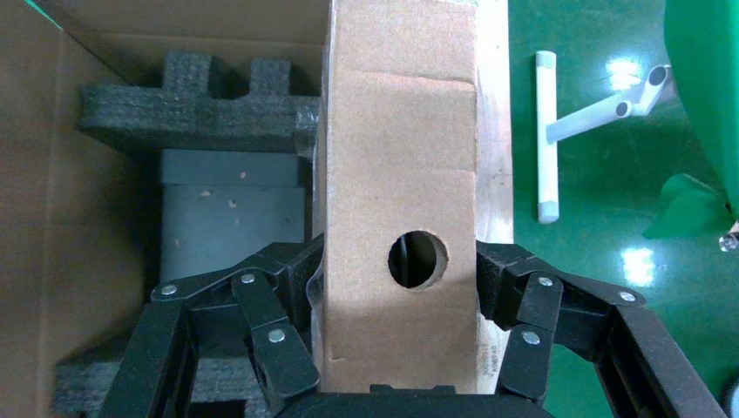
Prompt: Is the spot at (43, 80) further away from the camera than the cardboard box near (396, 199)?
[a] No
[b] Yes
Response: [b] Yes

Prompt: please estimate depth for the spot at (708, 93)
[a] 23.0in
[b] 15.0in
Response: [a] 23.0in

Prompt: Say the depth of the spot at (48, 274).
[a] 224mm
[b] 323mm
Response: [b] 323mm

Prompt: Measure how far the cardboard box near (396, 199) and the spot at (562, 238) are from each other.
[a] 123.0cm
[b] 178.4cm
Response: [a] 123.0cm

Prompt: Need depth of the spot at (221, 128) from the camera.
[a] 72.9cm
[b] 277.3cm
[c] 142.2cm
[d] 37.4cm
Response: [d] 37.4cm

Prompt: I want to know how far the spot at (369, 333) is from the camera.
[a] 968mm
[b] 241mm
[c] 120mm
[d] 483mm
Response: [c] 120mm

